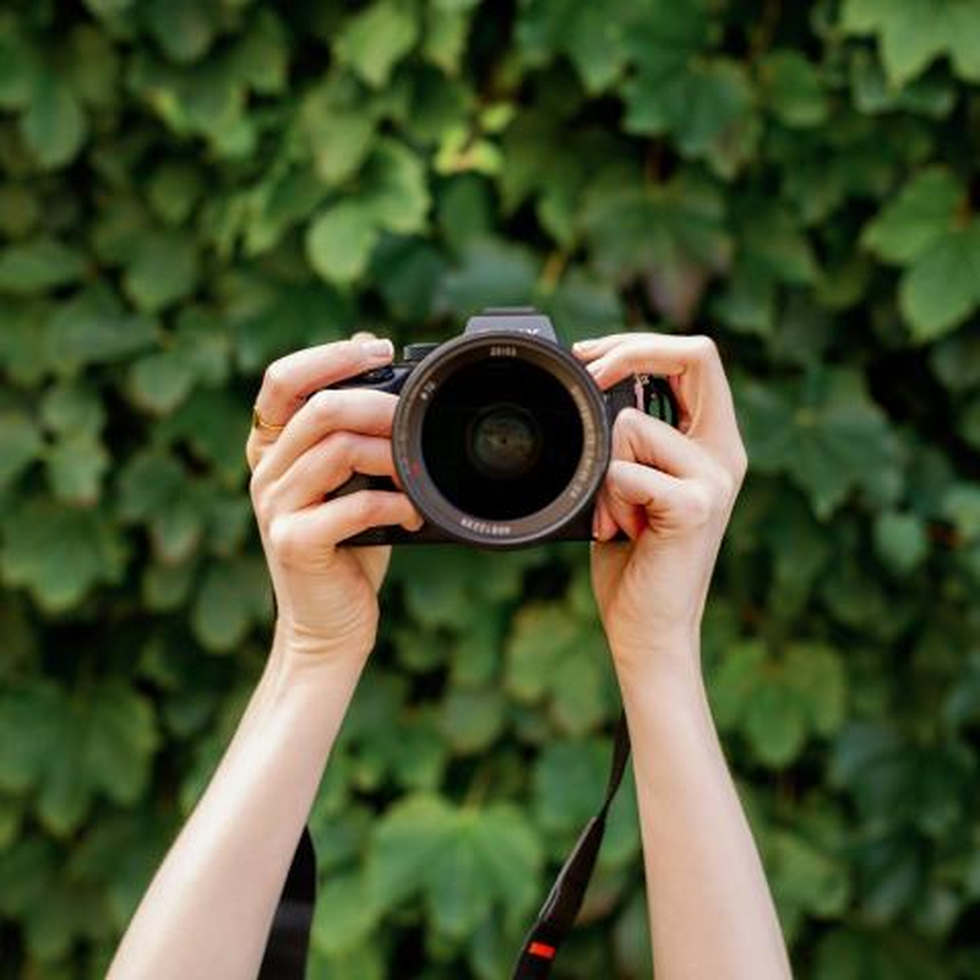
The span of the green leaf seen at [456, 860] from edge to edge is 8.9 centimetres.
Edge to edge, the lens glass element seen at [501, 437] spans 6.0 centimetres.
Between the camera seen at [499, 433] and the green leaf seen at [456, 860], the one lying at greater depth is the green leaf.
distance from the green leaf seen at [456, 860] to the lens glass element seen at [501, 437] is roughly 40.2 centimetres
